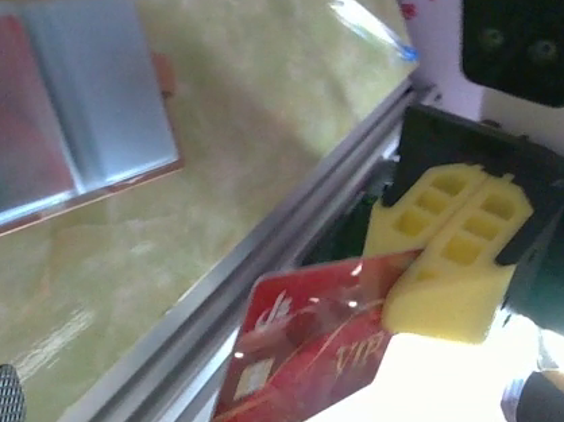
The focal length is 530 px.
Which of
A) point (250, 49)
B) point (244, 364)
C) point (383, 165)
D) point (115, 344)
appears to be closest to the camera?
point (244, 364)

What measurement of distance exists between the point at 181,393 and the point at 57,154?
0.151 metres

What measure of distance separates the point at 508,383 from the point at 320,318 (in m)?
0.745

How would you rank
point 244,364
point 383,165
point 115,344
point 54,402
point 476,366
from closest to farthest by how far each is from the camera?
point 244,364, point 54,402, point 115,344, point 383,165, point 476,366

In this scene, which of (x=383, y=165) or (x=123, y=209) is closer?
(x=123, y=209)

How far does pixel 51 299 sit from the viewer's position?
24.8 centimetres

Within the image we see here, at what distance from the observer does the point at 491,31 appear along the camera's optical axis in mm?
183

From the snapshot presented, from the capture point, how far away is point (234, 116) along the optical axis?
0.372m

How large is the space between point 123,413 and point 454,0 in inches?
23.90

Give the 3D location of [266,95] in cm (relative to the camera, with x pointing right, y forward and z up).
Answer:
(-1.2, 40.6, 8.9)

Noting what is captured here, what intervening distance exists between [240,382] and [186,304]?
202 mm

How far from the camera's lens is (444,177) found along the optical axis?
0.635ft

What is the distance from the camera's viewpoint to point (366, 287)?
5.89 inches

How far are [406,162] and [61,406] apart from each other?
0.194 meters

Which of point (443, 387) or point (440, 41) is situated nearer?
point (443, 387)

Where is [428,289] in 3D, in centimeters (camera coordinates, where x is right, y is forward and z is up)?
(4.4, 16.2, -2.4)

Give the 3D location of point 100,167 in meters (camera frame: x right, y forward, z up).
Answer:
(-0.092, 0.266, 0.022)

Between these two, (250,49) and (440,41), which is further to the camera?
(440,41)

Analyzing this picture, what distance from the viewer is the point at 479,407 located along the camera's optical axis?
670 mm

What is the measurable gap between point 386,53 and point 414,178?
44.0cm

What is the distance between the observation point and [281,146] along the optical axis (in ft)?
1.353

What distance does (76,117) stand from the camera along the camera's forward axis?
25.9 centimetres

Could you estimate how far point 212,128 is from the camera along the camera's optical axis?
352 mm
